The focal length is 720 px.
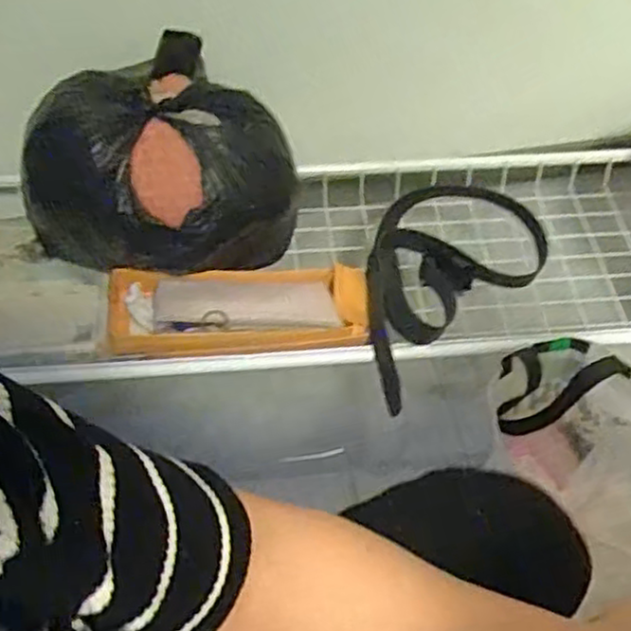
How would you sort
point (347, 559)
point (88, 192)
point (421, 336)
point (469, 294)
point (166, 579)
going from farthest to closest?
point (469, 294), point (421, 336), point (88, 192), point (347, 559), point (166, 579)

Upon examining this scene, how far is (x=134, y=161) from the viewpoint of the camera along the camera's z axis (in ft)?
2.353

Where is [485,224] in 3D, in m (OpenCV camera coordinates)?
(0.233, -0.125, 0.986)

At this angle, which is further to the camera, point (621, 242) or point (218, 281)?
point (621, 242)

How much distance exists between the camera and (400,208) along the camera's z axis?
0.992 meters

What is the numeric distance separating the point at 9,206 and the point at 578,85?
0.957 metres

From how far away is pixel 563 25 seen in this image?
1140 mm

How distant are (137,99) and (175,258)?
16.8 centimetres

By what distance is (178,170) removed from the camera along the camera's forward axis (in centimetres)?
72.9

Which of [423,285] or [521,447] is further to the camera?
[423,285]

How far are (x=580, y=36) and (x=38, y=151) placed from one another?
87.8cm

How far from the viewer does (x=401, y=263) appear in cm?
94.7

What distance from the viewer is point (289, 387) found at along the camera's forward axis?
0.987m

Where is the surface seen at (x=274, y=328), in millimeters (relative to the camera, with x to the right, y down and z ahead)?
(-47, 14, 817)

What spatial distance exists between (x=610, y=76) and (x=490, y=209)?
0.452 metres

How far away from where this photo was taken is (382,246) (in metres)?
0.960

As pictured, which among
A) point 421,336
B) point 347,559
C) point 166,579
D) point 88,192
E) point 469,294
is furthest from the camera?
point 469,294

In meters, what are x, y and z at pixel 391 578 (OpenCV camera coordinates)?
(0.041, 0.141, 0.385)

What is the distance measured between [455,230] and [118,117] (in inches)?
18.55

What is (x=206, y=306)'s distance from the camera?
31.23 inches

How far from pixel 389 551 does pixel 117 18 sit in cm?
66.0

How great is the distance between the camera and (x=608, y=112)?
4.264 ft
